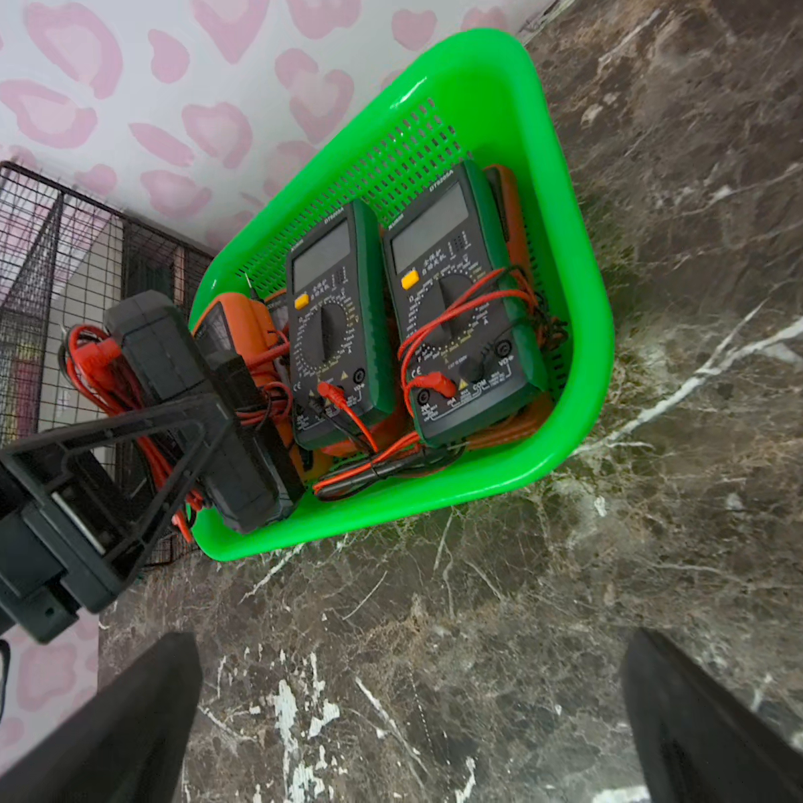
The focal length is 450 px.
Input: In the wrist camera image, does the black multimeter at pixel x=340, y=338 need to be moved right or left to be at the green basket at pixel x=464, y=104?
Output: right
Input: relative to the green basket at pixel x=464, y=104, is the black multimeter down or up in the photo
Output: down
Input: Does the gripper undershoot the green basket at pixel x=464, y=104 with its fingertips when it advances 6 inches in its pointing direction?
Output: yes
